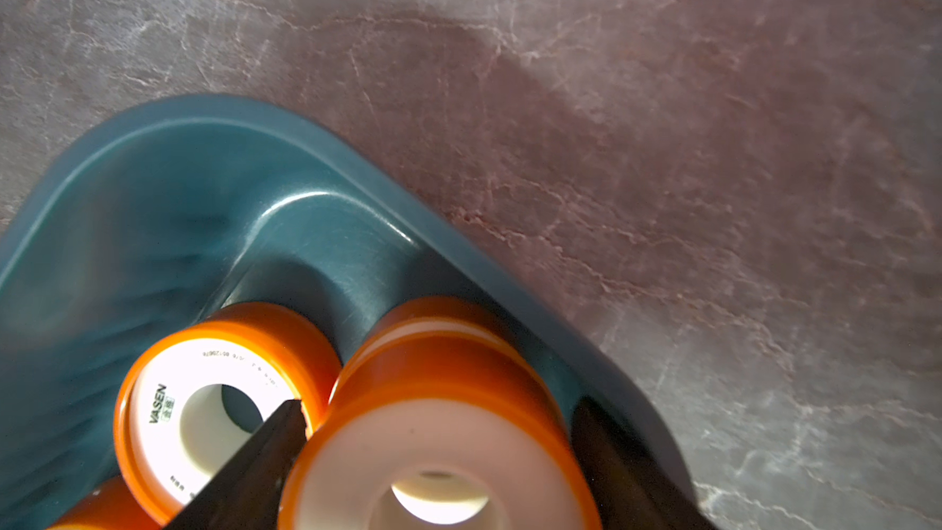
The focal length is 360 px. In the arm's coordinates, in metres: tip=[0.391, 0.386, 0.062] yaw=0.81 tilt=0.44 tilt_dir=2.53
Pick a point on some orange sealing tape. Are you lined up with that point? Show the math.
Orange sealing tape: at (362, 457)
Where the gripper would land: (445, 353)
Error right in the image ≈ -0.013 m
Error up in the image ≈ 0.006 m (measured in the arm's xy plane; from this camera angle, the point appears below the landing spot)
Image right, in the arm's axes = (cos(yaw), sin(yaw)) = (cos(0.81), sin(0.81)) = (0.689, 0.724)
Image up, in the arm's axes = (-sin(yaw), cos(yaw)) = (-0.724, 0.689)
Move = error right * image right + error up * image up = -0.013 * (0.689, 0.724) + 0.006 * (-0.724, 0.689) = (-0.013, -0.005) m
Goal = tip + move = (0.391, 0.386) + (-0.013, -0.005) = (0.378, 0.381) m
Length of the move = sqrt((-0.013)^2 + (-0.005)^2) = 0.014 m
Lined up (within 0.02 m)? 0.014 < 0.02, so yes
